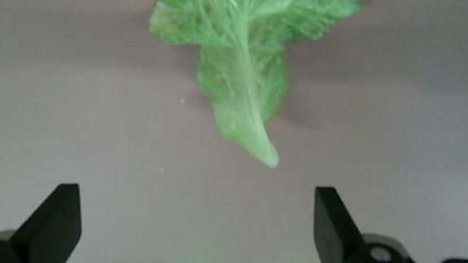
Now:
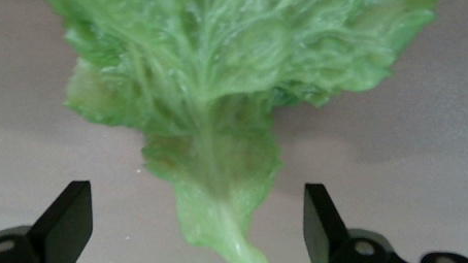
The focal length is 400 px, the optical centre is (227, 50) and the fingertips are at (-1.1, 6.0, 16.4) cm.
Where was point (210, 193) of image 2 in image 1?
[244, 91]
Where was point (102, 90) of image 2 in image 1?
[173, 23]
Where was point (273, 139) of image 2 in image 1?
[285, 64]
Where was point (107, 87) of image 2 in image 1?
[176, 21]
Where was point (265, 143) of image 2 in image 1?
[280, 64]
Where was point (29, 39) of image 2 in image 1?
out of view
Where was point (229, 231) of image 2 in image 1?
[256, 122]
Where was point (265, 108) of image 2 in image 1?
[280, 40]
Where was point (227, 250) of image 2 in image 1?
[252, 140]
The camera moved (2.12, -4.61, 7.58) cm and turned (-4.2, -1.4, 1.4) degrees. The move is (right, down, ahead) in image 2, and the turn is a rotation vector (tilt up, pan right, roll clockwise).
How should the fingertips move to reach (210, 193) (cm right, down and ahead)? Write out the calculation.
Same point in image 1: (244, 91)
Lens distortion: small
Without the rotation = (244, 91) rotated by (4.2, 1.4, -1.4) degrees = (254, 61)
Disparity in y = 61 − 193 = -132 px
Pixels from centre = 61 − 50 = 11 px
Depth = (focal length × move down − pixels from centre × move ahead) ÷ disparity = (400 × (-4.61) − 11 × 7.58) ÷ (-132) = (-1844 − 83.38) ÷ (-132) = -1927.38 ÷ (-132) = 14.6 cm
Right of the camera = (x − centre x) × depth ÷ focal length = (210 − 227) × 14.6 ÷ 400 = -0.6 cm
Down from the camera = (y − centre y) × depth ÷ focal length = (193 − 50) × 14.6 ÷ 400 = 5.2 cm
From the fingertips = (right, down, depth) − fingertips = (-0.6, 5.2, 14.6) − (-1.1, 6.0, 16.4) = (0.5, -0.8, -1.8) cm
Between the fingers? yes
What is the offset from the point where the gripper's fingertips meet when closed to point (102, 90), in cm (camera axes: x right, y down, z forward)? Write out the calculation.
Same point in image 1: (173, 23)
Lens distortion: small
Without the rotation = (173, 23) rotated by (4.2, 1.4, -1.4) degrees = (182, -5)
Disparity in y = -5 − 90 = -95 px
Pixels from centre = -5 − 50 = -55 px
Depth = (focal length × move down − pixels from centre × move ahead) ÷ disparity = (400 × (-4.61) − (-55) × 7.58) ÷ (-95) = (-1844 − (-416.9)) ÷ (-95) = -1427.1 ÷ (-95) = 15.0 cm
Right of the camera = (x − centre x) × depth ÷ focal length = (102 − 227) × 15.0 ÷ 400 = -4.7 cm
Down from the camera = (y − centre y) × depth ÷ focal length = (90 − 50) × 15.0 ÷ 400 = 1.5 cm
From the fingertips = (right, down, depth) − fingertips = (-4.7, 1.5, 15.0) − (-1.1, 6.0, 16.4) = (-3.6, -4.5, -1.4) cm
Between the fingers? no
